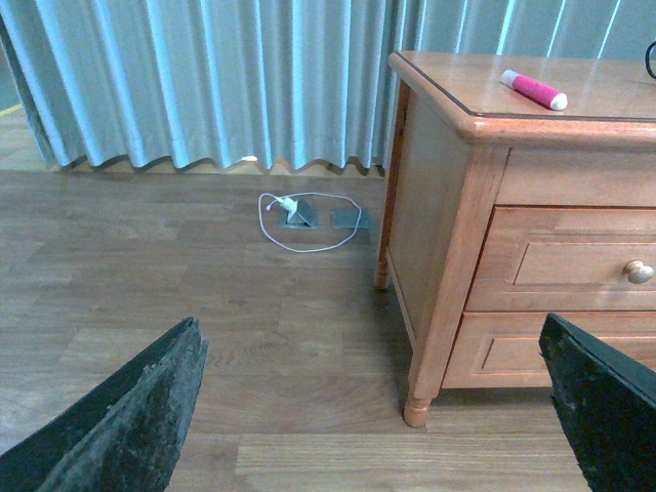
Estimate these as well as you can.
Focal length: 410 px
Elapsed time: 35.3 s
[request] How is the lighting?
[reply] The scene is brightly and fairly evenly lit.
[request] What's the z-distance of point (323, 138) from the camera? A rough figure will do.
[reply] ~154 centimeters
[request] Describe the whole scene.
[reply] A wooden cabinet with drawers stands on a grey-brown wood-look floor, with a pink and white cylindrical object on top. Pale blue curtains hang in the background, and a white cord lies on the floor near two flat teal patches. Two dark gripper fingers reach in from the bottom corners.
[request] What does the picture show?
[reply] It shows a room with a wooden cabinet, pale blue curtains and a white cord on the floor, seen between two dark gripper fingers.
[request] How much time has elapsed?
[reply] 35.3 s have elapsed.
